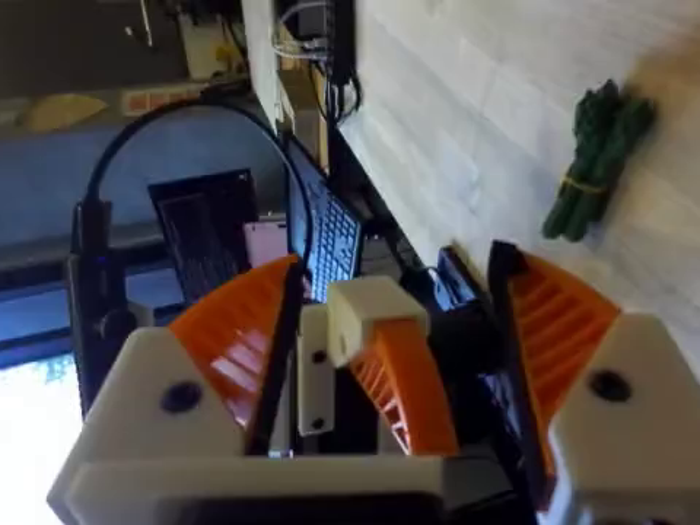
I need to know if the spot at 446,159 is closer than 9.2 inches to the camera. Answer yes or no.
no
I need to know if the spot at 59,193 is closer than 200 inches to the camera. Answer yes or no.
yes
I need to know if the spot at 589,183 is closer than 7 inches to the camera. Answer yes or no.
no
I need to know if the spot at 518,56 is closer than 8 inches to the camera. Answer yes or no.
no
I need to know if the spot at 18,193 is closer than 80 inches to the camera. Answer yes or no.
no
